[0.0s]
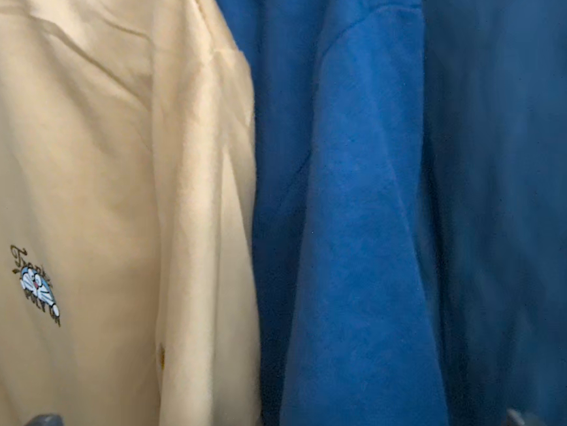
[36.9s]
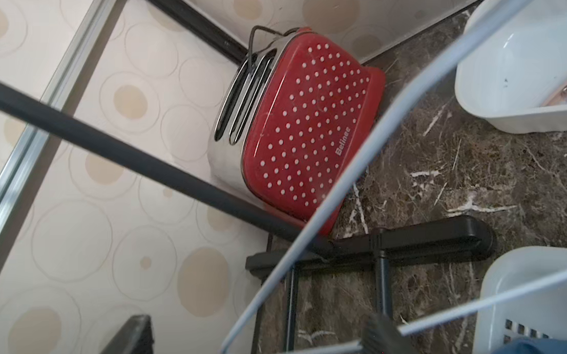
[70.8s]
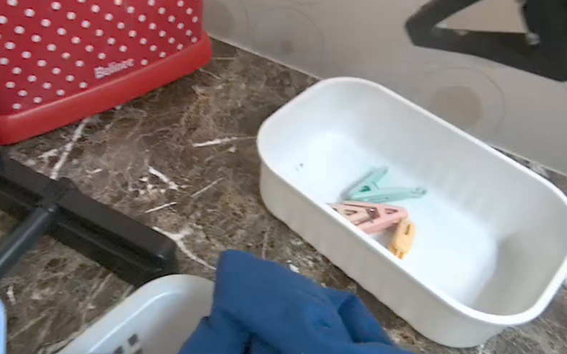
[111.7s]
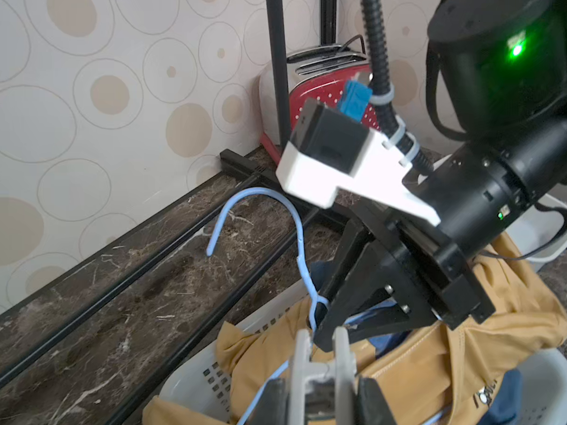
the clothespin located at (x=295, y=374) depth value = 0.098 meters
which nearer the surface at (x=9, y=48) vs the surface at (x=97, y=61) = the surface at (x=9, y=48)
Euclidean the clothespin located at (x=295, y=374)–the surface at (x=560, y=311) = 0.302 meters
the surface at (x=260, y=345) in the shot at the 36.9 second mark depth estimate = 0.598 meters
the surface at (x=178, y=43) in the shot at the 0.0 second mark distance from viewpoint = 0.172 meters
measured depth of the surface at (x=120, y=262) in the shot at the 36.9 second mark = 0.521 meters
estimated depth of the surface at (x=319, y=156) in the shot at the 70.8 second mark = 0.517 meters
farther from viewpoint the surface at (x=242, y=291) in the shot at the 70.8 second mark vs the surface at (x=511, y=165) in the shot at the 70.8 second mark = the surface at (x=511, y=165) in the shot at the 70.8 second mark
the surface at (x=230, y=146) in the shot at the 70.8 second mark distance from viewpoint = 0.511 meters
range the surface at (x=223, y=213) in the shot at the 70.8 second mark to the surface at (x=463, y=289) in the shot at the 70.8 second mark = 0.213 meters
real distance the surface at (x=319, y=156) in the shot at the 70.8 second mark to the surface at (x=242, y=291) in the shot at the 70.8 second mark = 0.295 meters
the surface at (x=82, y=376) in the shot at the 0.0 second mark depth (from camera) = 0.290 meters
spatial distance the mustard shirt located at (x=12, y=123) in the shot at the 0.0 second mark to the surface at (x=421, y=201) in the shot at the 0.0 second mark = 0.196 meters
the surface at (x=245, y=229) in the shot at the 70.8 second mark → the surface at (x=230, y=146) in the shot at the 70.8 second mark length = 0.104 meters
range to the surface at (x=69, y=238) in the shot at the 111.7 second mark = 0.593 meters
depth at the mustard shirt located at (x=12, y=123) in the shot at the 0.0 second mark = 0.214 meters
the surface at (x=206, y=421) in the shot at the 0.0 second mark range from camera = 0.201 meters
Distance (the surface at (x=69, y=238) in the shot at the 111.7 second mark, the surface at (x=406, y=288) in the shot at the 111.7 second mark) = 0.603 meters
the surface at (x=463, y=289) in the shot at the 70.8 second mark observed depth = 0.444 meters
